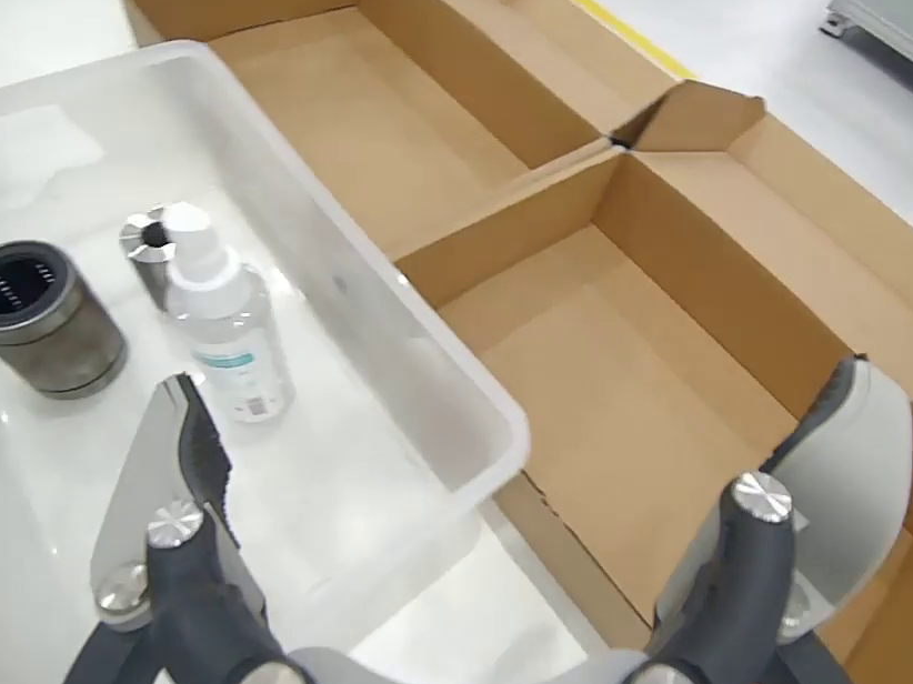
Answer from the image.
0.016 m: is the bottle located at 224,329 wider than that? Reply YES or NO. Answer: YES.
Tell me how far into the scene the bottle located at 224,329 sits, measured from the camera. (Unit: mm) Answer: 214 mm.
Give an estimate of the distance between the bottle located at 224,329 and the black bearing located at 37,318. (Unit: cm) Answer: 9.2 cm.
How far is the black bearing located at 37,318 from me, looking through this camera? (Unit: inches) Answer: 8.9 in.
